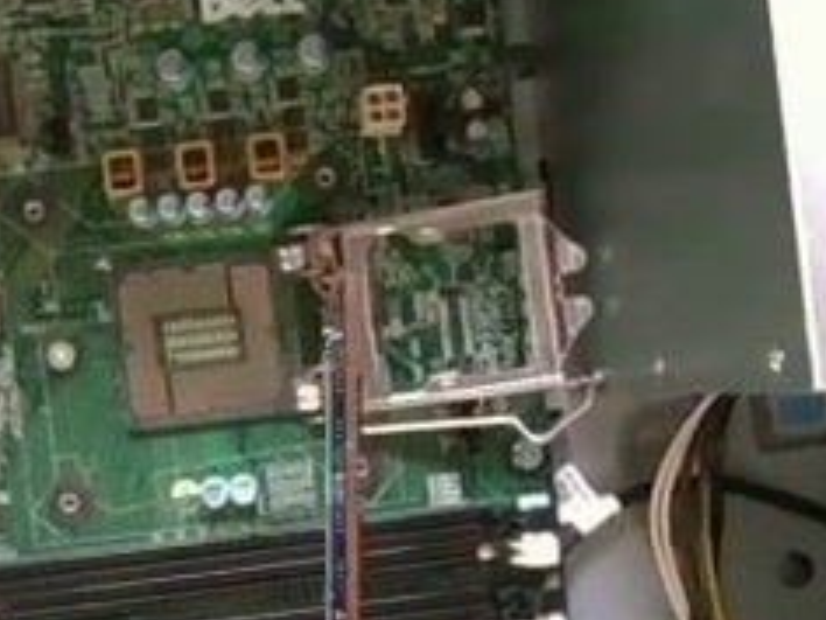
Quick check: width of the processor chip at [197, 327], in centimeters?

3.9 centimeters

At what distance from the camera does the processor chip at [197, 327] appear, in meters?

0.354 meters

